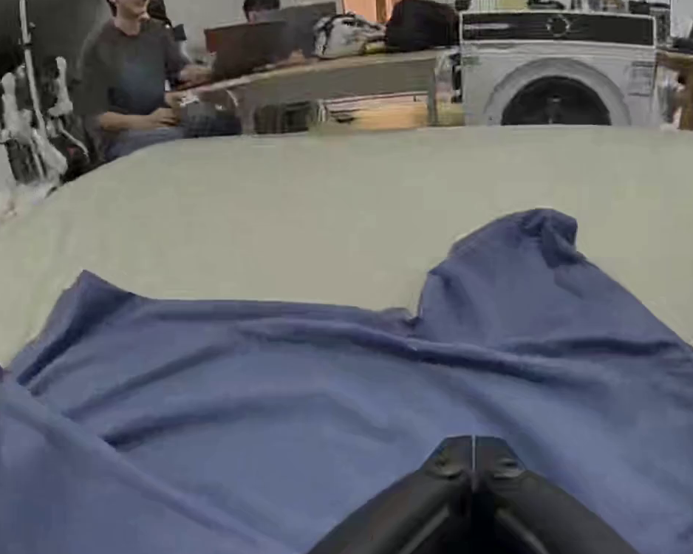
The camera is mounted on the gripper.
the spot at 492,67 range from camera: 1.083m
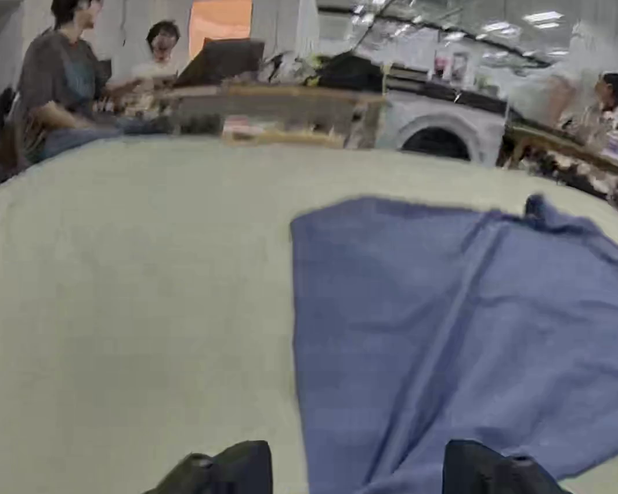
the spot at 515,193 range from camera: 0.776m
